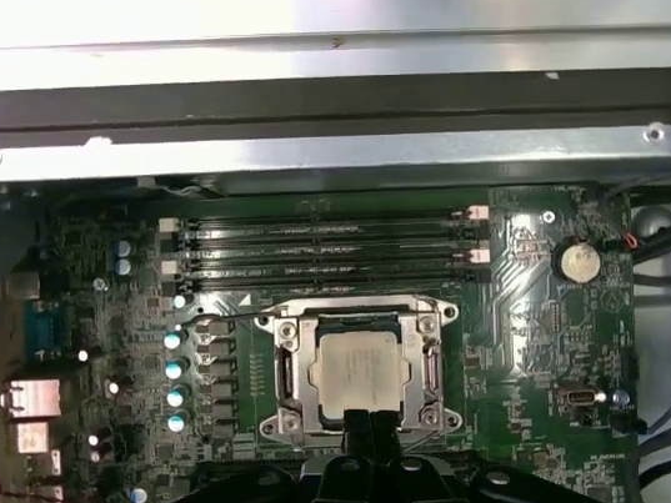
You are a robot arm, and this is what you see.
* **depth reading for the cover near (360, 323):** 25 cm.
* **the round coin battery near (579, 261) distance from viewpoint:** 25 cm.
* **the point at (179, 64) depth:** 27 cm.
